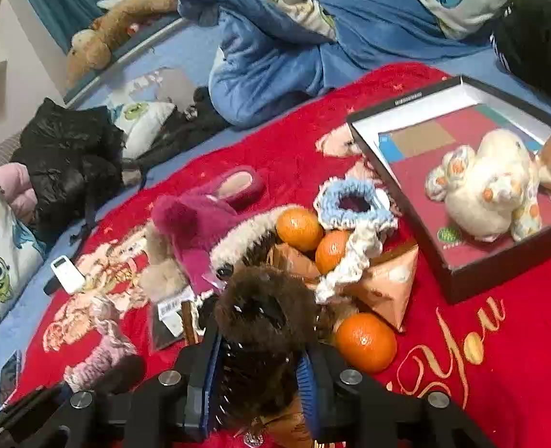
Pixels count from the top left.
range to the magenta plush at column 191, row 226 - 28 centimetres
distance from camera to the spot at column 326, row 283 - 17 centimetres
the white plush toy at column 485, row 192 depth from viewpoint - 15 centimetres
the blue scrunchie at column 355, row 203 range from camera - 25 centimetres
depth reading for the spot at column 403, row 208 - 24 centimetres
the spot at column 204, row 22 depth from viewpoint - 79 centimetres
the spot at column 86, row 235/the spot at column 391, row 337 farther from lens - the spot at column 86, row 235
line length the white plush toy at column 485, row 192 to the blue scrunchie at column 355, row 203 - 12 centimetres
